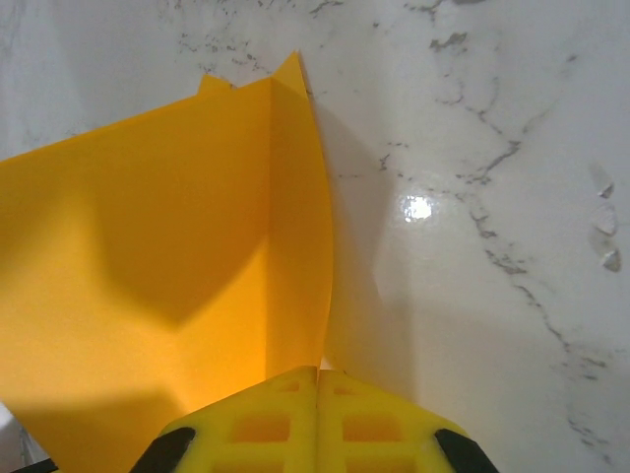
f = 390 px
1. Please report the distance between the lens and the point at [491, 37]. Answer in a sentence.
The point at [491, 37] appears at a camera distance of 2.5 inches.
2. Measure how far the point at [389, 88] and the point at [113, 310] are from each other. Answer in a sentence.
The point at [389, 88] and the point at [113, 310] sit about 3.3 inches from each other.
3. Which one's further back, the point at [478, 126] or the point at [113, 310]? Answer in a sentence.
Of the pair the point at [478, 126] and the point at [113, 310], the one farther out is the point at [113, 310].
